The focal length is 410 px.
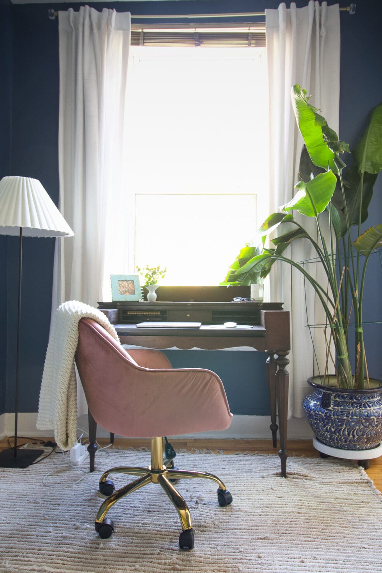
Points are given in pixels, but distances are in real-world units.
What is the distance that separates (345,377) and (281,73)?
190cm

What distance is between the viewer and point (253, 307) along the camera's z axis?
2.29 m

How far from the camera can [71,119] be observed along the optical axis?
2690 mm

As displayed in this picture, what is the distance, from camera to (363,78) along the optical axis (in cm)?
268

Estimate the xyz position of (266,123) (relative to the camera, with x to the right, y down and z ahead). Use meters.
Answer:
(0.53, -1.13, 2.84)

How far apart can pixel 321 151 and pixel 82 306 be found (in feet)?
4.94

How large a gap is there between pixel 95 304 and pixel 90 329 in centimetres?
119

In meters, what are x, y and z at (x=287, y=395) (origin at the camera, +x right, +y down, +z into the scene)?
(0.50, 0.56, 2.09)

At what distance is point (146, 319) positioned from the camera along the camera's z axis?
236 centimetres

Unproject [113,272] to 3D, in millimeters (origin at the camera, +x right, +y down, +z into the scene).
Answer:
(-517, -94, 2725)

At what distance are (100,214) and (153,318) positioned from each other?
2.60ft

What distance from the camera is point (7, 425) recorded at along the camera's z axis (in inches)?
107

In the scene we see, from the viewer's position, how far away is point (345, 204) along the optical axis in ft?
7.44

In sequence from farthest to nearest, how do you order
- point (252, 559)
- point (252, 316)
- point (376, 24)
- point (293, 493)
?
point (376, 24), point (252, 316), point (293, 493), point (252, 559)

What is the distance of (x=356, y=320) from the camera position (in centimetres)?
230

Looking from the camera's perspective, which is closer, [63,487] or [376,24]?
[63,487]

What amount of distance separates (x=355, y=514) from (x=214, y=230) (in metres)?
1.84

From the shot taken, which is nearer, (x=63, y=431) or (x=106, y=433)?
(x=63, y=431)

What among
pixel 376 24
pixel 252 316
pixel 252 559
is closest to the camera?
pixel 252 559

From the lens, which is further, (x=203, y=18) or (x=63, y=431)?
(x=203, y=18)

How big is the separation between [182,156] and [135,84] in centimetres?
61

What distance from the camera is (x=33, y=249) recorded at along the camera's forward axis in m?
2.78

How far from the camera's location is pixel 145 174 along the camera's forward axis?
9.42ft
